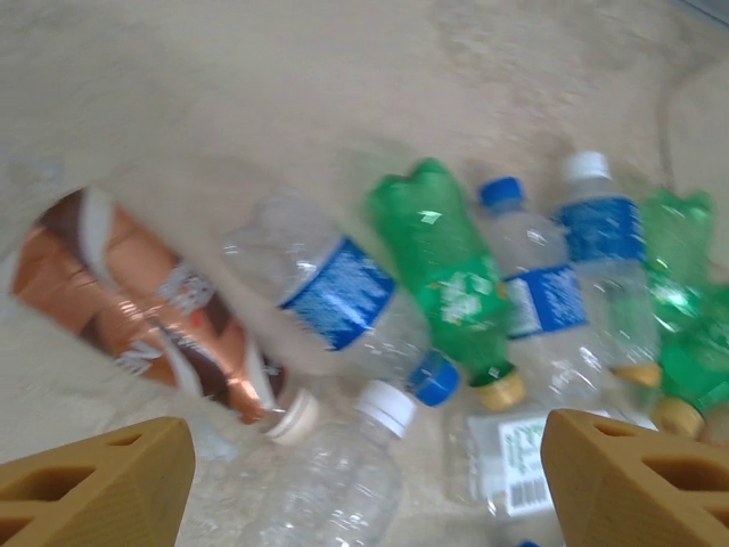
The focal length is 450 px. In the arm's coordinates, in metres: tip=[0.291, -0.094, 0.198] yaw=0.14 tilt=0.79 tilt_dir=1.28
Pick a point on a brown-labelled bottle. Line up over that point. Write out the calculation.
Brown-labelled bottle: at (148, 302)
Going straight down, the gripper lands at: (253, 403)
Error right in the picture ≈ -0.051 m
Error up in the picture ≈ 0.045 m
Picture right, in the arm's axes = (cos(yaw), sin(yaw)) = (cos(0.14), sin(0.14)) = (0.990, 0.140)
Picture up, in the arm's axes = (-sin(yaw), cos(yaw)) = (-0.140, 0.990)
Move = error right * picture right + error up * picture up = -0.051 * (0.990, 0.140) + 0.045 * (-0.140, 0.990) = (-0.057, 0.037) m
Goal = tip + move = (0.291, -0.094) + (-0.057, 0.037) = (0.234, -0.057) m
Length of the move = sqrt((-0.057)^2 + 0.037^2) = 0.068 m
Already lined up (within 0.02 m)? 0.068 >= 0.02, so no
